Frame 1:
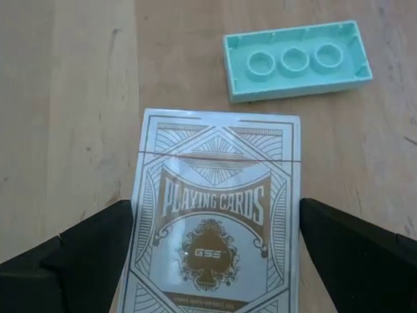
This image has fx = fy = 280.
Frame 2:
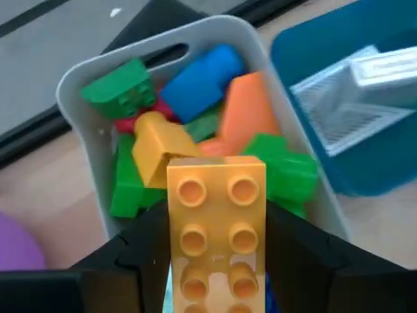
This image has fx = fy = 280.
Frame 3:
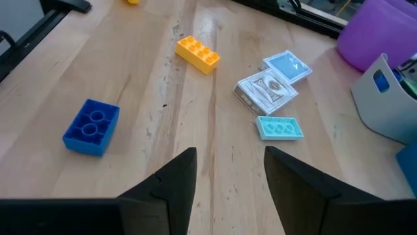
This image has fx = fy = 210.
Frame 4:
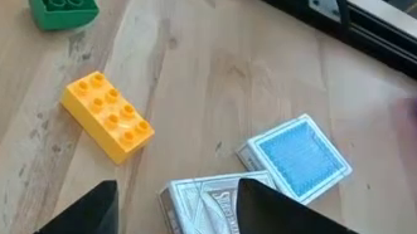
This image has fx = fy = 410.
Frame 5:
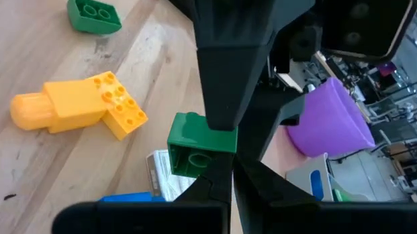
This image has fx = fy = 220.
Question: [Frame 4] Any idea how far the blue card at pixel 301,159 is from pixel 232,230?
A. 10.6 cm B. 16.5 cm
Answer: A.

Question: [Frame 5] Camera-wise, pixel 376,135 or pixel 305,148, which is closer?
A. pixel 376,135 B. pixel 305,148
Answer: B.

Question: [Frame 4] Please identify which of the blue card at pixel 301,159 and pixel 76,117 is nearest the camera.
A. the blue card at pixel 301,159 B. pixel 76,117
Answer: B.

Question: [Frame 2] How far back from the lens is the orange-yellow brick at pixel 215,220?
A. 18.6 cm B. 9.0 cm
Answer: B.

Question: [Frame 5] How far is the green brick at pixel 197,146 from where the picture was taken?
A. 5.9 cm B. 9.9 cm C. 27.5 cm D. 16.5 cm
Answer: B.

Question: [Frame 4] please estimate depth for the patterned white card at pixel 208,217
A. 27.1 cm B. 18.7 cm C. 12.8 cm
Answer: A.

